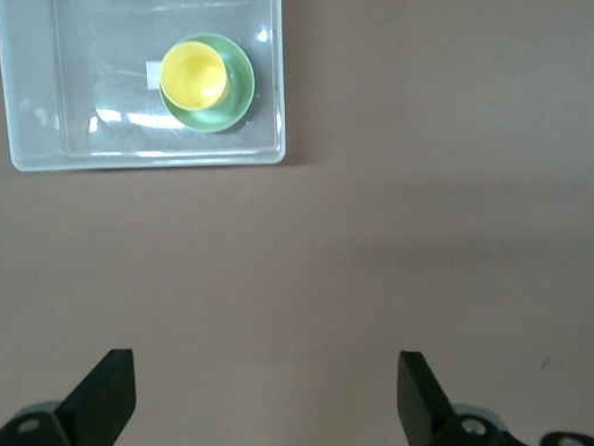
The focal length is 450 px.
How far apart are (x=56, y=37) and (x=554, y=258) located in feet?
2.439

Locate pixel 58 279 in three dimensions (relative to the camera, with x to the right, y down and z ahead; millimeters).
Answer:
(-341, 81, 639)

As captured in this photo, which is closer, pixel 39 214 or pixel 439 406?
pixel 439 406

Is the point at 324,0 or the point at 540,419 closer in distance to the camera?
the point at 324,0

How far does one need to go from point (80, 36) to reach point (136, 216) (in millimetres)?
250

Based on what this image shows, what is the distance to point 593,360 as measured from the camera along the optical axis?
0.650 metres

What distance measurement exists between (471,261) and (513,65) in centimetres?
26.8

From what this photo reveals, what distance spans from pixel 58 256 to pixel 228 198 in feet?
0.848

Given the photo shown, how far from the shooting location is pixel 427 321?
0.643m

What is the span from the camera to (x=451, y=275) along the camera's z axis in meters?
0.632

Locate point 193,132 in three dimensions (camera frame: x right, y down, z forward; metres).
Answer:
(-0.140, -0.123, 0.605)

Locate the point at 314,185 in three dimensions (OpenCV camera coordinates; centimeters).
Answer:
(2.4, -5.1, 61.4)

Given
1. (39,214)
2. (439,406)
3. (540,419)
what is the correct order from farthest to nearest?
(540,419) > (39,214) > (439,406)

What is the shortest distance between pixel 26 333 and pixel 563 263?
776 mm

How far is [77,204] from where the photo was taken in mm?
621

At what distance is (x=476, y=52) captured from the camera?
1.910ft

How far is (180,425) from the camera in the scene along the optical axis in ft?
2.215

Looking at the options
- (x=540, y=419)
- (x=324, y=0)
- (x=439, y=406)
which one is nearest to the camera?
(x=439, y=406)

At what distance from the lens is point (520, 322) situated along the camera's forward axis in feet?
2.107

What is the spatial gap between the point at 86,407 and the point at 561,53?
0.670m

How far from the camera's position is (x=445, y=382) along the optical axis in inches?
25.92

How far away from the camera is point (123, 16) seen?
22.81 inches

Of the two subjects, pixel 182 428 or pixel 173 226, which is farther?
pixel 182 428
